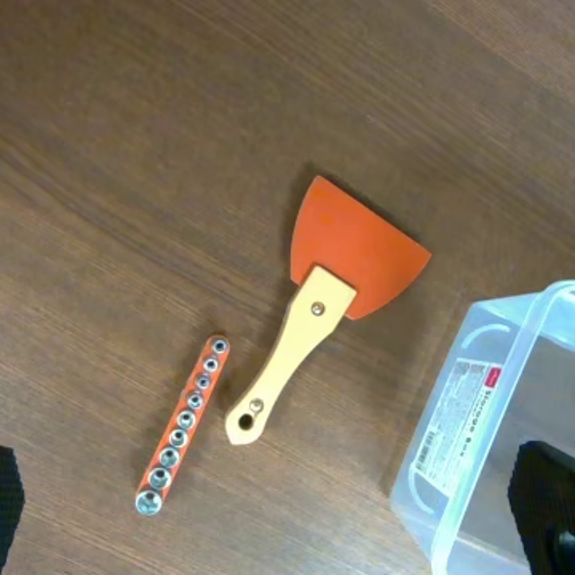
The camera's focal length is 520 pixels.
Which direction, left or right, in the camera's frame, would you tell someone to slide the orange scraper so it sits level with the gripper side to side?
left
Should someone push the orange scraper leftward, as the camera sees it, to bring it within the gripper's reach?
yes
